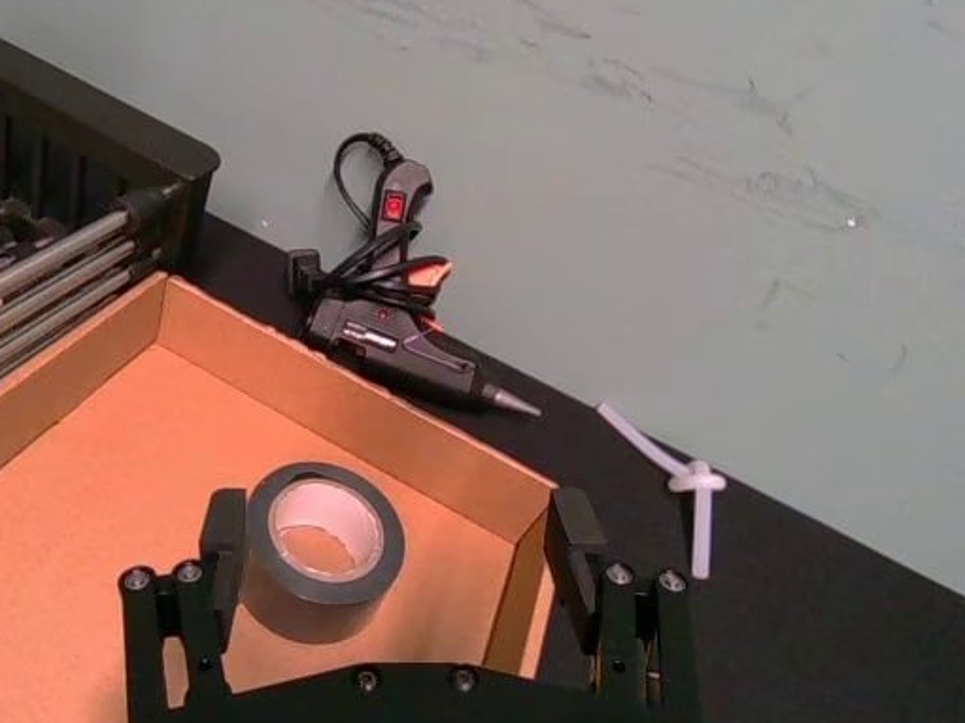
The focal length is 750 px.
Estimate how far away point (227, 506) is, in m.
0.171
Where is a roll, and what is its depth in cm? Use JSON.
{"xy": [323, 533], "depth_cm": 29.3}
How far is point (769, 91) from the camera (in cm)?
30.5
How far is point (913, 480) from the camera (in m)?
0.357
